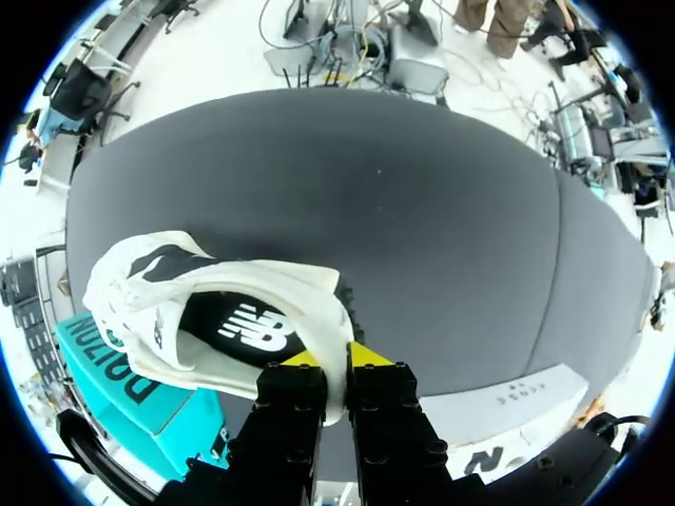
Tell me how far into the scene the surface at [461, 261] sits, measured from the camera. Roughly is fine.
Answer: around 0.24m
i need the depth for the surface at [339, 191]
Roughly is fine.
Answer: around 0.23m
distance from camera to the surface at [488, 386]? Roughly is fine.
Answer: around 0.25m
Camera-to-surface at [263, 211] range? Roughly is fine.
Answer: around 0.24m
I want to know how far the surface at [220, 141] is from the camera. Roughly is fine.
Answer: around 0.23m
Camera distance of the surface at [505, 266]? Roughly is fine.
Answer: around 0.23m
What distance separates the surface at [339, 191] from the surface at [461, 261]? Roughly is fine.
Answer: around 0.16m
